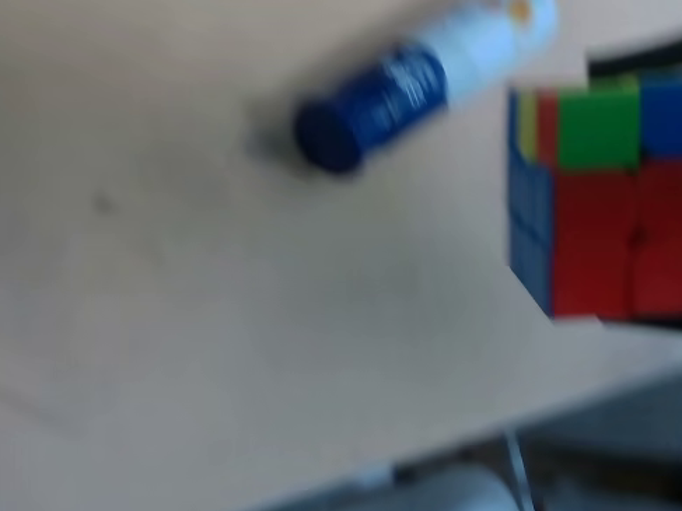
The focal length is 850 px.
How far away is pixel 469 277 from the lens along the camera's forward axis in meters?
0.507

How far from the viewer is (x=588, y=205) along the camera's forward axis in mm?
191

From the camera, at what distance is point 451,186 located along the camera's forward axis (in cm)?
50.6

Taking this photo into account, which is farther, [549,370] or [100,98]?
[549,370]

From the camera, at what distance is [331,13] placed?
472mm

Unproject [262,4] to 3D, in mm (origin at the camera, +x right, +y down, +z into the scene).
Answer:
(-41, -132, 450)

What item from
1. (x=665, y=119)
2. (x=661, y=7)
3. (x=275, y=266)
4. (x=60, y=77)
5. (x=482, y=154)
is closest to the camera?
(x=665, y=119)

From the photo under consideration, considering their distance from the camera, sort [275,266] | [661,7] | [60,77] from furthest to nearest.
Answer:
[661,7]
[275,266]
[60,77]

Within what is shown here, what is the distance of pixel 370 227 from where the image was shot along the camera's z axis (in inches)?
18.62

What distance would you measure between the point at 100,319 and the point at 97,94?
0.106 metres

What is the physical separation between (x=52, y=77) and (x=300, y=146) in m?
0.128

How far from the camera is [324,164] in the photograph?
0.444m

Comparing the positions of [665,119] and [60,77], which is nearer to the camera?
[665,119]

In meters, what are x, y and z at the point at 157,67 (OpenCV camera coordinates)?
(-0.090, -0.092, 0.416)

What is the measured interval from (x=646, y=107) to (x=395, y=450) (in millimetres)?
313

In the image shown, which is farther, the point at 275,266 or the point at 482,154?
the point at 482,154

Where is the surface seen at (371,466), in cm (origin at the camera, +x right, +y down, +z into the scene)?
(1.6, 11.3, 46.1)

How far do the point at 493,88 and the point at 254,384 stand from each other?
0.788ft

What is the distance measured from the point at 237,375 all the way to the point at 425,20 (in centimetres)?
23.7

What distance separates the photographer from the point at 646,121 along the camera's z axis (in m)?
0.191

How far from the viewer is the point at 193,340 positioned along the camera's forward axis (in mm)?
412

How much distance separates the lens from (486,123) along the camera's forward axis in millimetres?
524

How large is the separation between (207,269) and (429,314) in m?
0.138
